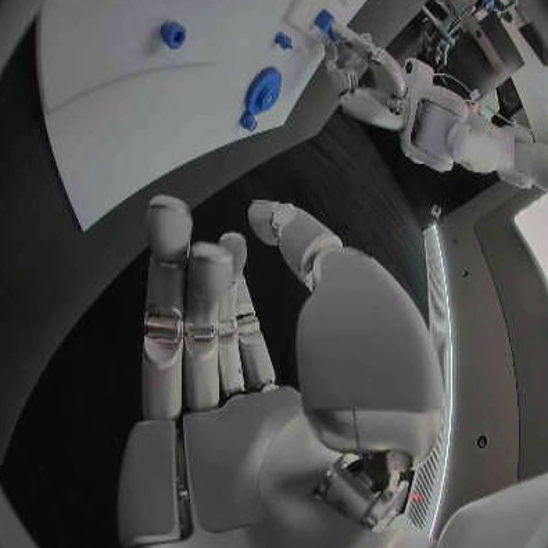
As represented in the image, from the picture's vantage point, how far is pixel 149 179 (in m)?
0.18

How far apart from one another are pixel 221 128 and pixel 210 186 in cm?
13.2

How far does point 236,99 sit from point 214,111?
3.6cm

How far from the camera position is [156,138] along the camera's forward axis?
0.475 ft

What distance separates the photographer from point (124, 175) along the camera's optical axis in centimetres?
13.9

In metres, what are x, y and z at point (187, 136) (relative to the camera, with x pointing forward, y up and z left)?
(0.183, 0.129, 0.100)

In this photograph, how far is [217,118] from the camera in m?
0.20

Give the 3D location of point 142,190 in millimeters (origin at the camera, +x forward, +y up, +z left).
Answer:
(189, 83, 163)

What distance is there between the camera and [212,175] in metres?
0.32

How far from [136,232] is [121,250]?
0.102 feet

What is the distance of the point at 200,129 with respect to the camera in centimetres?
19.1

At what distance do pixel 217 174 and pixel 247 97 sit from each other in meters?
0.15

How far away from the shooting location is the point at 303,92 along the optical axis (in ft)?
1.10

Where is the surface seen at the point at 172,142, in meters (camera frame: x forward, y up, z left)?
(0.169, 0.116, 0.111)

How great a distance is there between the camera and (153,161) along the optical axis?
6.47 inches

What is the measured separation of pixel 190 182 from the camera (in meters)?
0.27
